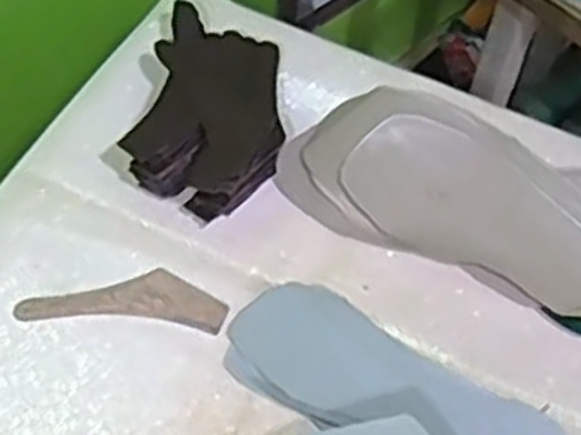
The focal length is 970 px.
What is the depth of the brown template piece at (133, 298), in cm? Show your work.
Edge pixels: (20, 300), (227, 315)
True span ≈ 15.7 cm
Span in pixels = √((227 − 20)² + (315 − 300)²) = 208 px
Distance from the camera = focal length × true span ÷ span in pixels = 970 × 15.7 ÷ 208 = 73.2 cm
